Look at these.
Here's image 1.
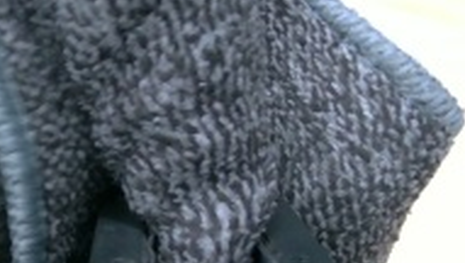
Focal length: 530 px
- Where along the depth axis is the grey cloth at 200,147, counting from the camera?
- 8.1 centimetres
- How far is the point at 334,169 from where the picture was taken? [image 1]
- 9.8 centimetres
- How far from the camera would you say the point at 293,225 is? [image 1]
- 8.8 centimetres
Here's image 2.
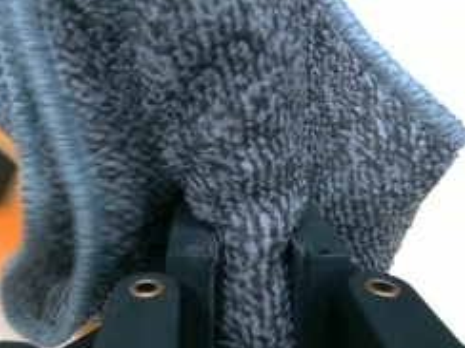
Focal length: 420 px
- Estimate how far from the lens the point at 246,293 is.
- 7.7 centimetres
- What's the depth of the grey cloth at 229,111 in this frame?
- 7.6 centimetres
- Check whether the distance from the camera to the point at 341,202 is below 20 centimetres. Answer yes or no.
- yes
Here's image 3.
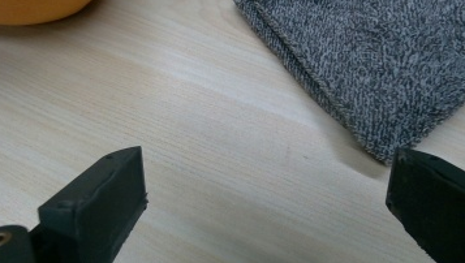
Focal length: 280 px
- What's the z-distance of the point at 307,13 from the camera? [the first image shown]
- 10.2 centimetres
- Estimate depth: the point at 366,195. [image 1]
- 9.8 centimetres
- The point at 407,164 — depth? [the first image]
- 9.9 centimetres
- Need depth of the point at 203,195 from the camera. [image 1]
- 8.2 centimetres
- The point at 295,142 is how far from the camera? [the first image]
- 9.9 centimetres
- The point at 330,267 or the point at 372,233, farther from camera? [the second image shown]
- the point at 372,233
